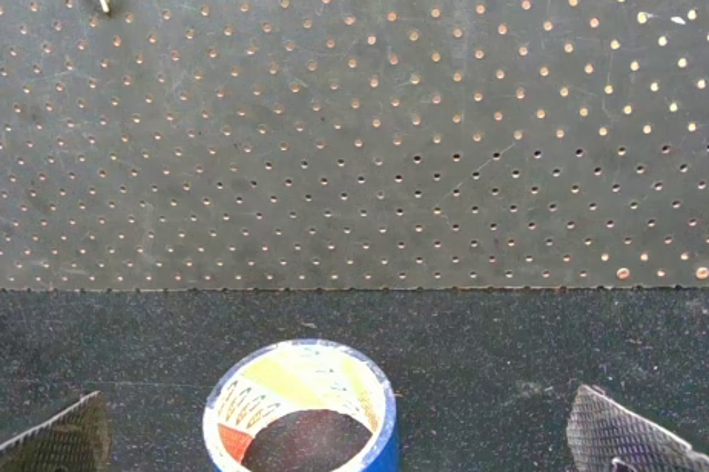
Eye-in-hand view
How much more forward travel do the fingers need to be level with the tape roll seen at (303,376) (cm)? Approximately 13.4 centimetres
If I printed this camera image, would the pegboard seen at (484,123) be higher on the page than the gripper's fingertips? Yes
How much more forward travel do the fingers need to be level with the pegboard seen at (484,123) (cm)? Approximately 25.0 centimetres
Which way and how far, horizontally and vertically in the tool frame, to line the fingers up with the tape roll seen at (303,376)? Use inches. Left: 0.9 inches, down: 4.8 inches
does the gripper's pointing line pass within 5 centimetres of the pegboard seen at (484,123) No
